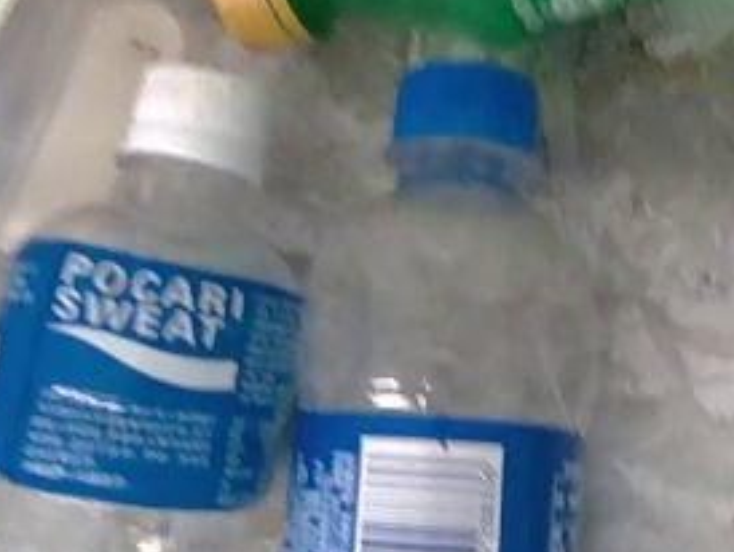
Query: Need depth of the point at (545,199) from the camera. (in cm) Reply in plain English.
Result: From the lens, the point at (545,199) is about 23.5 cm away.
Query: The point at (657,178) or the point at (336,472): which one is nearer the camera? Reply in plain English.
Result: For the point at (657,178) versus the point at (336,472), closer to the camera is the point at (336,472).
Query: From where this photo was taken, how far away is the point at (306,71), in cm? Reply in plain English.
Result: The camera's distance to the point at (306,71) comes out to 26.4 cm.
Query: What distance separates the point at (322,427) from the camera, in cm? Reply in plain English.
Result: Seen from the camera, the point at (322,427) lies at a depth of 18.9 cm.
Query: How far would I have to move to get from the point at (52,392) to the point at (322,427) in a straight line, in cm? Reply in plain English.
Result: From the point at (52,392) to the point at (322,427) it is 5.2 cm.
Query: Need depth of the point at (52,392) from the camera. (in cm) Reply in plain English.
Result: The camera sees the point at (52,392) at a depth of 20.1 cm.
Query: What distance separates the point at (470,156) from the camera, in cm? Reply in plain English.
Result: Along the camera's viewing axis, the point at (470,156) is 20.6 cm out.
